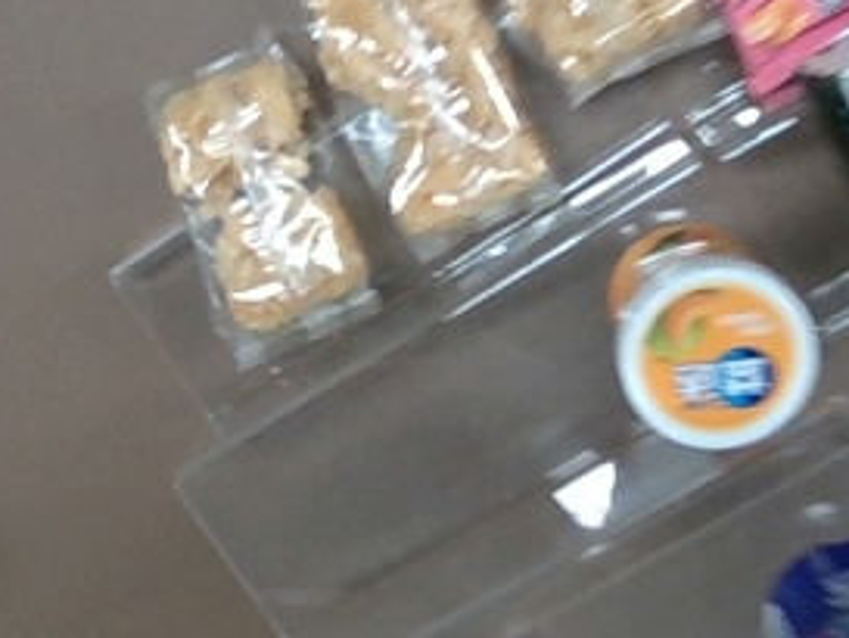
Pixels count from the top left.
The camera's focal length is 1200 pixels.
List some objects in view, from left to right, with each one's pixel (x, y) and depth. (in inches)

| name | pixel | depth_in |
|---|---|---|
| wrapped biscuit bar | [278, 247] | 18.8 |
| orange and white bottle | [716, 350] | 13.7 |

